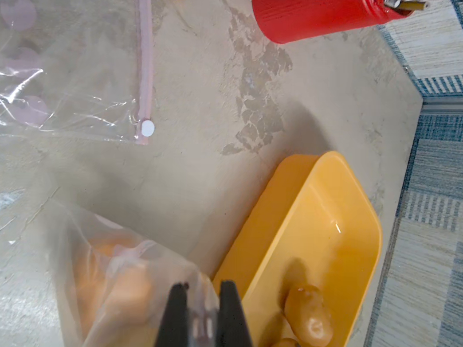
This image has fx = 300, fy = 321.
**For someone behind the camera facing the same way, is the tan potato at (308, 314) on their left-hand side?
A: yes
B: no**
B

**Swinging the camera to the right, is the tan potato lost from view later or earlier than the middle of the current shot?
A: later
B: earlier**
A

